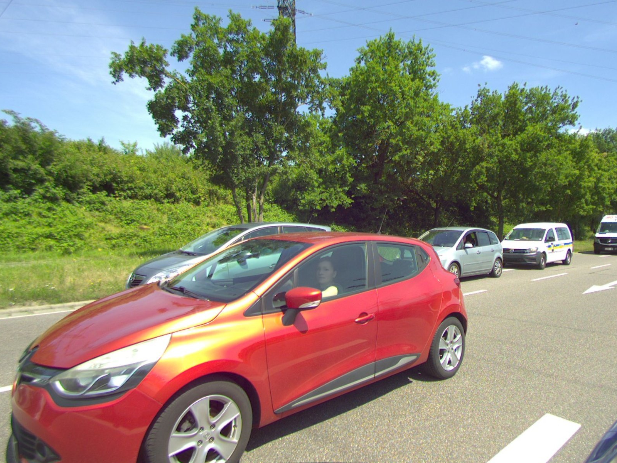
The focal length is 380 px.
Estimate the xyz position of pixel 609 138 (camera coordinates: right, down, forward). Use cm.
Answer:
(3578, -1066, 4404)

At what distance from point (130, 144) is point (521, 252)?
2247cm

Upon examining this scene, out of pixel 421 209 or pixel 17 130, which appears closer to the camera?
pixel 17 130

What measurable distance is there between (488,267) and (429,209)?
29279 millimetres

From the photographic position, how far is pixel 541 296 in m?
8.28

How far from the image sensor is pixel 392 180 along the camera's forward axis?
29777 mm

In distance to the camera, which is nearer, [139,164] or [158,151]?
[139,164]

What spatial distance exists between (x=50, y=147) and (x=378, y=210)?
1985cm

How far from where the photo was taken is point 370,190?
27.0 m

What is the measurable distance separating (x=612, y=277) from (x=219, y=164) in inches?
495

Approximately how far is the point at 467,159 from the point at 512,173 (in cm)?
294

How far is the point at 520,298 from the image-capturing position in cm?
808

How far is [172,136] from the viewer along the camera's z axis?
1177 cm

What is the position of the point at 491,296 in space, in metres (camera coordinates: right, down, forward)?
(4.06, 1.38, 8.36)

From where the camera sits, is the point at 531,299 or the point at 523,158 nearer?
the point at 531,299

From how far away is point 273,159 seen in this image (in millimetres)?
13225

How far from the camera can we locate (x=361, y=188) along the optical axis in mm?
25110

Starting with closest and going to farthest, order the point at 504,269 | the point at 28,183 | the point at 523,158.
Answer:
1. the point at 504,269
2. the point at 28,183
3. the point at 523,158

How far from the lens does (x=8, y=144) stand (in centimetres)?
1713

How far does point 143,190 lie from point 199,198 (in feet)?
10.8

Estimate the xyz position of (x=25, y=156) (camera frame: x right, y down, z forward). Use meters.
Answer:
(-12.18, -3.13, 16.94)

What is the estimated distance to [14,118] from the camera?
16223 mm

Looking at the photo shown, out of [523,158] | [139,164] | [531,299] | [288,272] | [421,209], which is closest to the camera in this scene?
[288,272]
